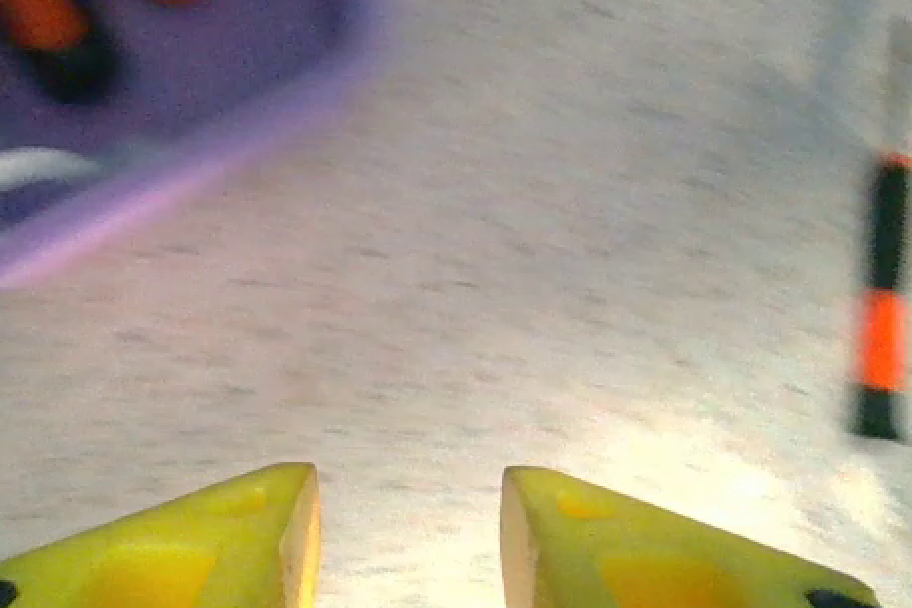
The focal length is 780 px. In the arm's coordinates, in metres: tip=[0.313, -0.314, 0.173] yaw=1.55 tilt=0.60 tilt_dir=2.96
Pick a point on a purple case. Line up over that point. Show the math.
Purple case: pixel (245, 68)
Going straight down, the gripper lands at: (360, 387)
Error right in the image ≈ -0.038 m
Error up in the image ≈ 0.102 m
Image right, in the arm's axes = (cos(yaw), sin(yaw)) = (cos(1.55), sin(1.55)) = (0.021, 1.000)
Image up, in the arm's axes = (-sin(yaw), cos(yaw)) = (-1.000, 0.021)
Move = error right · image right + error up · image up = -0.038 · (0.021, 1.000) + 0.102 · (-1.000, 0.021) = (-0.103, -0.036) m
Target = tip + move = (0.313, -0.314) + (-0.103, -0.036) = (0.210, -0.350) m
Length of the move = √((-0.103)² + (-0.036)²) = 0.109 m
Already lined up (within 0.02 m)? 0.109 ≥ 0.02, so no
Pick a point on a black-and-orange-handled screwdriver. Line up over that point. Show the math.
Black-and-orange-handled screwdriver: pixel (883, 347)
Going straight down, the gripper lands at: (360, 387)
Error right in the image ≈ 0.172 m
Error up in the image ≈ 0.013 m
Image right, in the arm's axes = (cos(yaw), sin(yaw)) = (cos(1.55), sin(1.55)) = (0.021, 1.000)
Image up, in the arm's axes = (-sin(yaw), cos(yaw)) = (-1.000, 0.021)
Move = error right · image right + error up · image up = 0.172 · (0.021, 1.000) + 0.013 · (-1.000, 0.021) = (-0.009, 0.172) m
Target = tip + move = (0.313, -0.314) + (-0.009, 0.172) = (0.304, -0.142) m
Length of the move = √((-0.009)² + 0.172²) = 0.172 m
Already lined up (within 0.02 m)? 0.172 ≥ 0.02, so no
